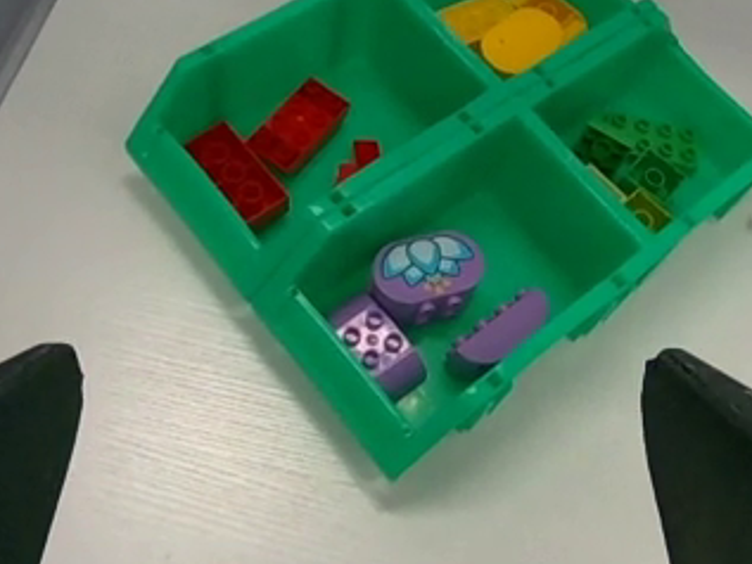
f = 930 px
Operator: When adding a border on one side to centre the curved purple brick at pixel x=518, y=321, which side gets the border, left or right?
Robot: right
Operator: Is the curved purple brick at pixel x=518, y=321 farther from the left or right edge of the photo?
Robot: left
Operator: Would a photo of the green tray at pixel x=480, y=162 taken from the same distance as one of the purple lego at pixel x=428, y=278 show it larger?
Robot: yes
Operator: Which of the green tray at pixel x=480, y=162 or the purple lego at pixel x=428, y=278 would be the wrong answer to 'which is bigger in real life?'
Robot: the purple lego
